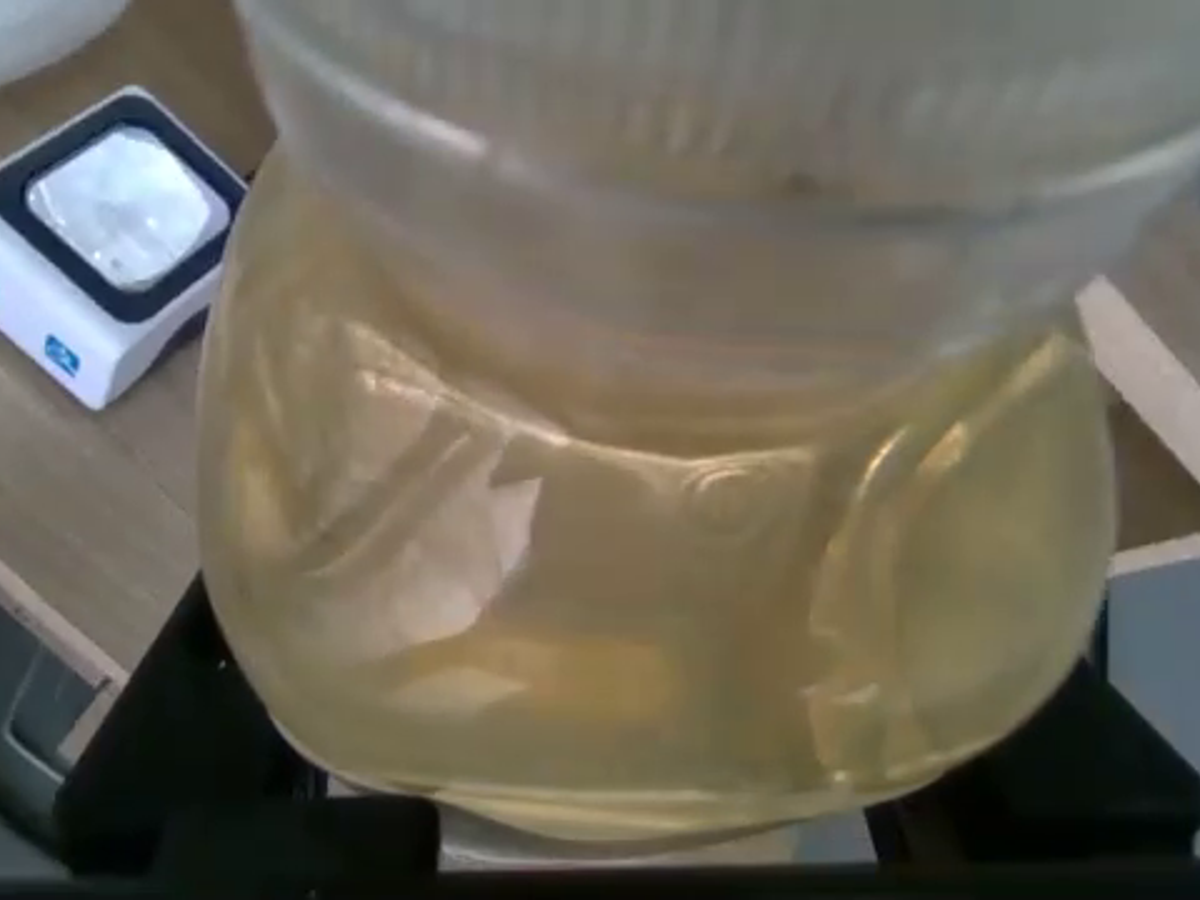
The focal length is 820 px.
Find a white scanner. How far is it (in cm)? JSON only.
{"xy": [91, 238], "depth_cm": 34.3}
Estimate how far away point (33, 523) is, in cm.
34.6
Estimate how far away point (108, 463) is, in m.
0.370
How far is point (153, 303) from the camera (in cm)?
34.4
